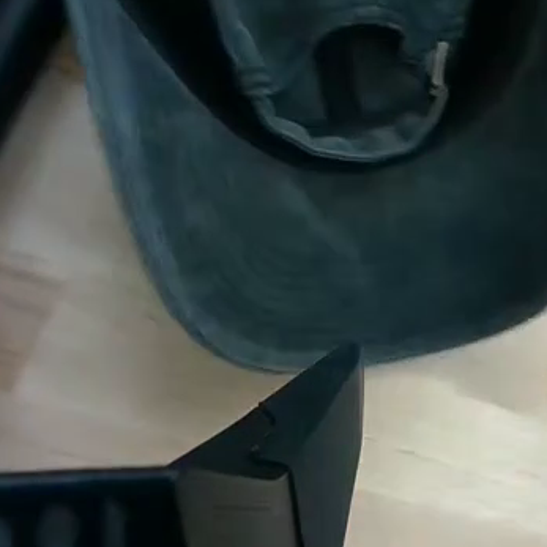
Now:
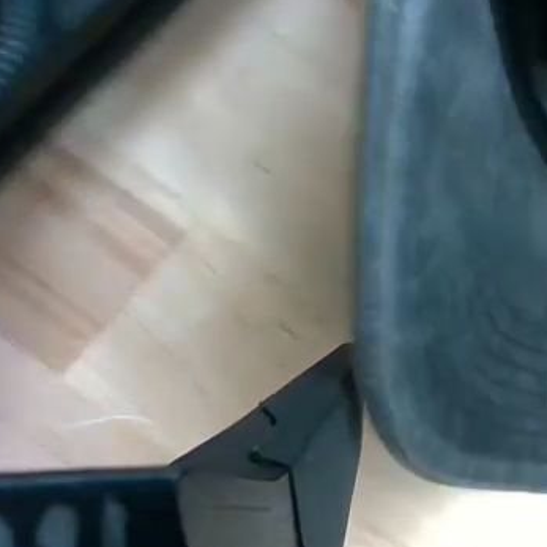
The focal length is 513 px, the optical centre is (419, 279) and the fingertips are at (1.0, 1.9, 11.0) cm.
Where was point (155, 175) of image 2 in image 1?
[31, 252]
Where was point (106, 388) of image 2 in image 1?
[44, 391]
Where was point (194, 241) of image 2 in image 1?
[74, 285]
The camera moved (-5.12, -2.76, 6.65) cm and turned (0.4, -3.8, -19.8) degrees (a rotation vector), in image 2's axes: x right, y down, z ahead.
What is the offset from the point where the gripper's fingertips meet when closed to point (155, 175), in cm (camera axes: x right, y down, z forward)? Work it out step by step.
In image 1: (31, 252)
Lens distortion: too large to triangulate
Estimated depth ~ 11.6 cm
Right of the camera = (x - centre x) * depth / focal length = (155 - 419) * 11.6 / 513 = -6.0 cm
Down from the camera = (y - centre y) * depth / focal length = (175 - 279) * 11.6 / 513 = -2.4 cm
Offset = (right, down, depth) - fingertips = (-6.0, -2.4, 11.6) - (1.0, 1.9, 11.0) = (-7.0, -4.3, 0.6) cm
Would closing now pinch that exact spot? no
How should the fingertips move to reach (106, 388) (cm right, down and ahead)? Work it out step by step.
In image 1: (44, 391)
Lens distortion: small
Corrected for the turn = (44, 391) rotated by (-0.4, 3.8, 19.8) degrees = (78, 267)
Shift in y = 267 - 388 = -121 px
Pixels from centre = 267 - 279 = -12 px
Depth = (focal length * move down - pixels from centre * move ahead) / shift = (513 * (-2.76) - (-12) * 6.65) / (-121) = (-1415.88 - (-79.8)) / (-121) = -1336.08 / (-121) = 11.0 cm
Right of the camera = (x - centre x) * depth / focal length = (106 - 419) * 11.0 / 513 = -6.7 cm
Down from the camera = (y - centre y) * depth / focal length = (388 - 279) * 11.0 / 513 = 2.3 cm
Offset = (right, down, depth) - fingertips = (-6.7, 2.3, 11.0) - (1.0, 1.9, 11.0) = (-7.7, 0.4, 0.0) cm
Would closing now pinch that exact spot? no
